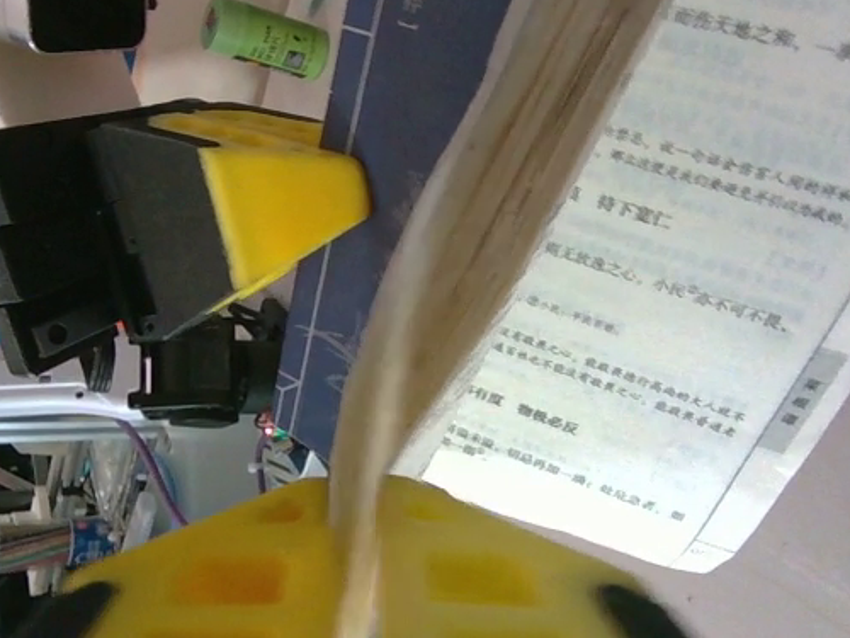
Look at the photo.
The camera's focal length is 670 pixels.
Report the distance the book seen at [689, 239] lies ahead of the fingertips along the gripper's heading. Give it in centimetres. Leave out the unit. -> 6.7
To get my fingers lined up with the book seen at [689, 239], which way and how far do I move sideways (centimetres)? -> 7.5 right
